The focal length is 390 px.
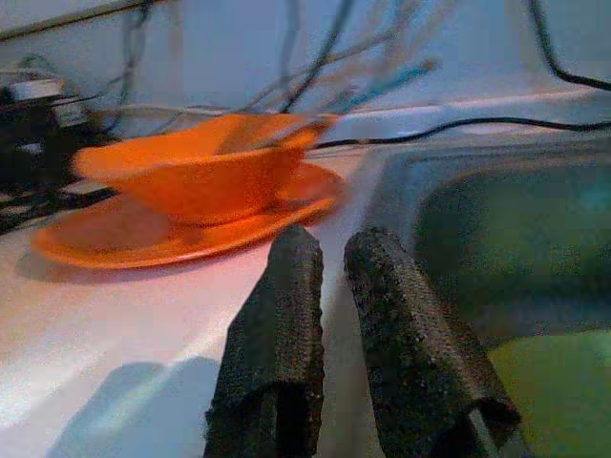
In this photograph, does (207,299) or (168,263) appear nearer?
(207,299)

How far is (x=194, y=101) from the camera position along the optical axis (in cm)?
49.2

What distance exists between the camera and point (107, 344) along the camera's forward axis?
0.172 meters

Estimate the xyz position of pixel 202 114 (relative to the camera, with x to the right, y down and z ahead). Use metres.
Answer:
(-0.129, -0.143, 0.494)

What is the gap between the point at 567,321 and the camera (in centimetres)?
34.7

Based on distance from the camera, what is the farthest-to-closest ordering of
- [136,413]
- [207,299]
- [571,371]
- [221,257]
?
[571,371] > [221,257] > [207,299] > [136,413]

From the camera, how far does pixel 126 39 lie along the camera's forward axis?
1.605 feet

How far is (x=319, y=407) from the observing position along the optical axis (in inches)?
2.50

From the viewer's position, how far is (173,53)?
476 millimetres

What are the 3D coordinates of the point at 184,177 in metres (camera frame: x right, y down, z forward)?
(-0.068, -0.027, 0.221)

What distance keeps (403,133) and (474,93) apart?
82mm

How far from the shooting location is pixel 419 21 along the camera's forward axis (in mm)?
382

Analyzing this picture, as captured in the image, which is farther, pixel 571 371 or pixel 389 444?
pixel 571 371

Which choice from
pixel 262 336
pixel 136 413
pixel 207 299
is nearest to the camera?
pixel 262 336

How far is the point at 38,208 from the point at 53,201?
0.049ft

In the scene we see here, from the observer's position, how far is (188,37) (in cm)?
45.9

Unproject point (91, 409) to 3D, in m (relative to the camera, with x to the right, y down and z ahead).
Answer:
(-0.076, 0.066, 0.138)

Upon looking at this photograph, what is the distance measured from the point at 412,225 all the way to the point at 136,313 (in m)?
0.171

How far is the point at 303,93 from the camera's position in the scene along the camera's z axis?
15.88 inches

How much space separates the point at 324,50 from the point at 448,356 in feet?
1.188

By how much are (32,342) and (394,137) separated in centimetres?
37.5

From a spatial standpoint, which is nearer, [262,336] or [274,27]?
[262,336]

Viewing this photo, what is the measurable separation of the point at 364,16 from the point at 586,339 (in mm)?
366
